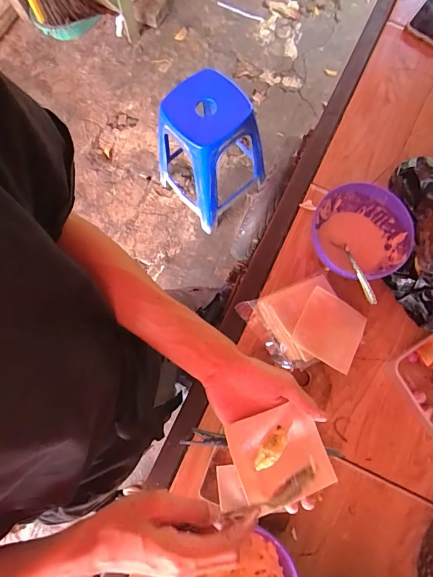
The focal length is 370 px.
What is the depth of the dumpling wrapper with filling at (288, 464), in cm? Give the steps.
Edge pixels: (217, 477), (337, 477)
Actual size ≈ 13.4 cm
Size in the image = 337 - 217 = 120 px
Depth = focal length · actual size / size in the image = 370 · 13.4 / 120 = 41.3 cm
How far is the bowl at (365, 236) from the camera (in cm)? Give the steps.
Edge pixels: (310, 233), (414, 233)
Actual size ≈ 16.9 cm
Size in the image = 414 - 310 = 104 px
Depth = focal length · actual size / size in the image = 370 · 16.9 / 104 = 60.1 cm
